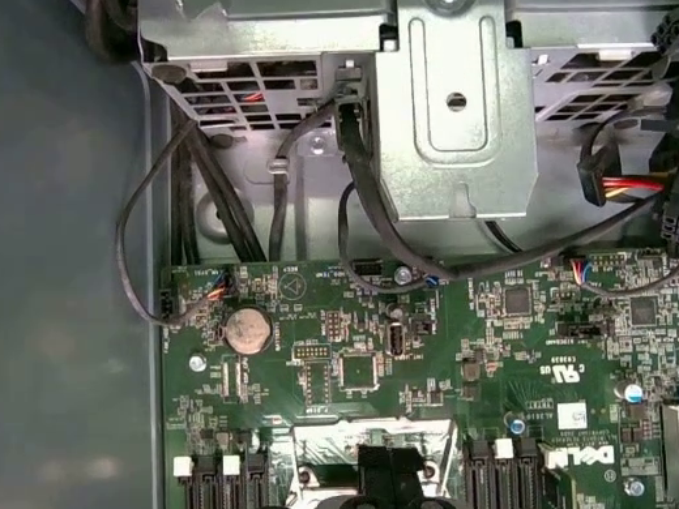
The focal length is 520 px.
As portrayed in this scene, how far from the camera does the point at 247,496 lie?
229mm

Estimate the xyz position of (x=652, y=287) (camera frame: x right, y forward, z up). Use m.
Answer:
(0.139, 0.228, -0.015)

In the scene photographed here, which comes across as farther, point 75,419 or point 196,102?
point 196,102

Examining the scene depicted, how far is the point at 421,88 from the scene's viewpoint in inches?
6.16

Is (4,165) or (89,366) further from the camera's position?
(89,366)

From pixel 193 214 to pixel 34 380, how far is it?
125 mm

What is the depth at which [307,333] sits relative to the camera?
235mm

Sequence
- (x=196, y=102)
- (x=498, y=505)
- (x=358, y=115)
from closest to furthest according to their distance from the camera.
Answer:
(x=358, y=115)
(x=196, y=102)
(x=498, y=505)

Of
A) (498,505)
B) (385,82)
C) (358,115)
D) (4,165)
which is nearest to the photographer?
(4,165)

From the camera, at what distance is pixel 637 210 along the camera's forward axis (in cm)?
21.9

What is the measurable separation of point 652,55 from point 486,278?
110 mm

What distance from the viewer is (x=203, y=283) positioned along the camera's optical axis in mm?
235

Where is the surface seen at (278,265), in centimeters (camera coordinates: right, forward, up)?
(-2.8, 23.6, -0.5)

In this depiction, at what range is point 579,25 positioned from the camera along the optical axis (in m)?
0.160

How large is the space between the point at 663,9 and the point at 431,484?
0.200 metres

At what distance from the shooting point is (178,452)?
0.233m

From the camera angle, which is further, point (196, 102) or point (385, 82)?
point (196, 102)

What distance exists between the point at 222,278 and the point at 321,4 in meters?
0.115

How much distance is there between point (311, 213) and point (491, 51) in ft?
0.393

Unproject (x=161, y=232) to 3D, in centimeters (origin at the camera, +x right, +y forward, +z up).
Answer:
(-8.3, 23.8, 1.0)

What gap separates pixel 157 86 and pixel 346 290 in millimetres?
126

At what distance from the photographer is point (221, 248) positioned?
0.830 feet

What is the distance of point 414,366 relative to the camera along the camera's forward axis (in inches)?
9.26
